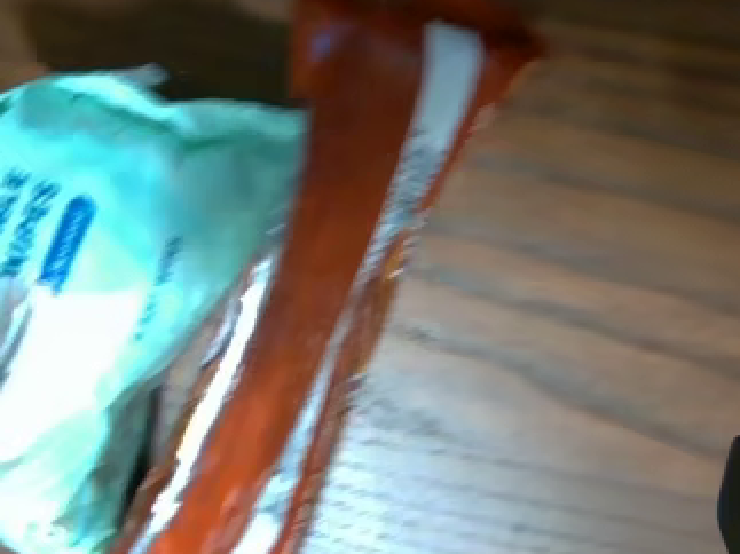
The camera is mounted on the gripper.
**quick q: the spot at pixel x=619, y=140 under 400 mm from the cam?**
yes

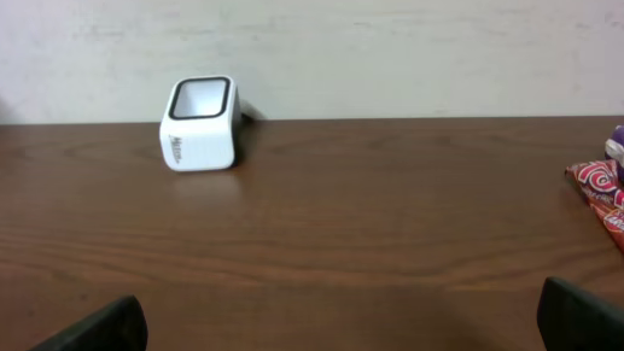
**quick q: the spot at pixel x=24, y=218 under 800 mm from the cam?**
yes

